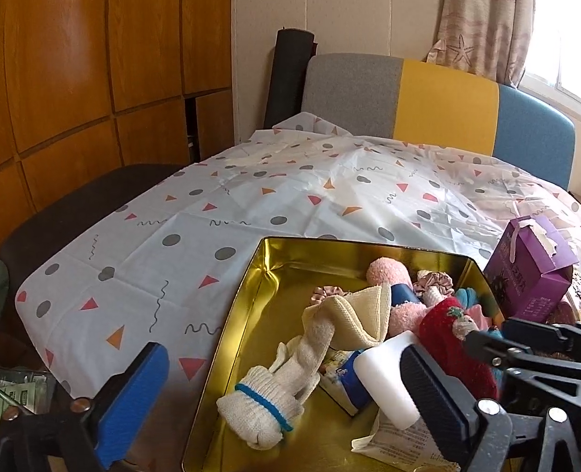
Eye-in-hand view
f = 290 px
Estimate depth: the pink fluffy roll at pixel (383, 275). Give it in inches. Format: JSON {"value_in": 11.6}
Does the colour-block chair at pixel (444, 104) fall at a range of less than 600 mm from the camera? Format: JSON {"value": false}
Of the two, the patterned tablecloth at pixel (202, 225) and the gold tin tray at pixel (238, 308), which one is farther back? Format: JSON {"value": "patterned tablecloth"}
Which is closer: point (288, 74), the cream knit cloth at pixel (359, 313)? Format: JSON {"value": "cream knit cloth at pixel (359, 313)"}
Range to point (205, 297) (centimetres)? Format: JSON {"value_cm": 32.8}
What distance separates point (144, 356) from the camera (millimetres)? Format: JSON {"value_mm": 88}
